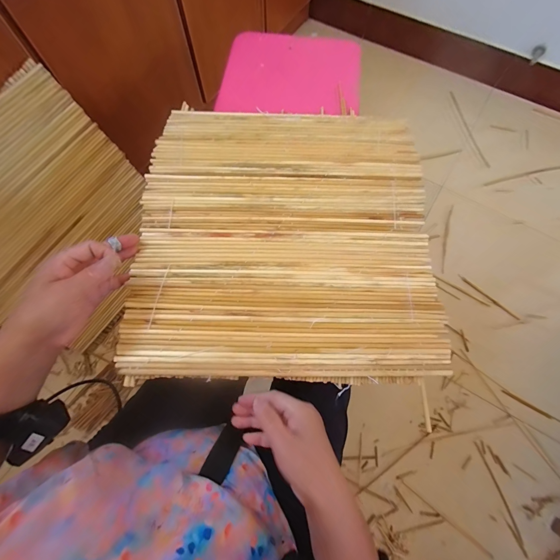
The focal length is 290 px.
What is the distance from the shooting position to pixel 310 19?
1.22 metres

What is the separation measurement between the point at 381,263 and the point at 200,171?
30.1cm

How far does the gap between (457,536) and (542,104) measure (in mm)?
1382

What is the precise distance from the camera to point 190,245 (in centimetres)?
39.2

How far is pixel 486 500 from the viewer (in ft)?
2.24

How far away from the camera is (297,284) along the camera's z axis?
0.38 meters

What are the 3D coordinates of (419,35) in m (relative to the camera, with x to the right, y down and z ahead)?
(0.551, -0.967, 1.147)

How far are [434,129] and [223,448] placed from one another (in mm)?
1203

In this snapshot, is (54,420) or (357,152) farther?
(357,152)

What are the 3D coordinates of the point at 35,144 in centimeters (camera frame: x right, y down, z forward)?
(-47.8, -26.5, 56.7)

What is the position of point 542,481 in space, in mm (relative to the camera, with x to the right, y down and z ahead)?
(643, 493, 711)

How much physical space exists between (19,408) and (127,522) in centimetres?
17.5

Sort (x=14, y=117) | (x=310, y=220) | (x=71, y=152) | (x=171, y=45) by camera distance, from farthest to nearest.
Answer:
(x=171, y=45)
(x=71, y=152)
(x=14, y=117)
(x=310, y=220)

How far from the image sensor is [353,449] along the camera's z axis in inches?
28.37

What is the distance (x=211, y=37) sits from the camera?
84.2cm

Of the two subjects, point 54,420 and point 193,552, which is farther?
point 54,420

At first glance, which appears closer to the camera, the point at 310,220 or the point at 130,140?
the point at 310,220

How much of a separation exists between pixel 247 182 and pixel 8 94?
0.48 metres

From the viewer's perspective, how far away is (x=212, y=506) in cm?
28.8

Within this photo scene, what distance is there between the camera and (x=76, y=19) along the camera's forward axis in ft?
1.83

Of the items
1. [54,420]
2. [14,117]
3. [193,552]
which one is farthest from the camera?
[14,117]

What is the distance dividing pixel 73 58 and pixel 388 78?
1.03m

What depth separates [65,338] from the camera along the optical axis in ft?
1.03
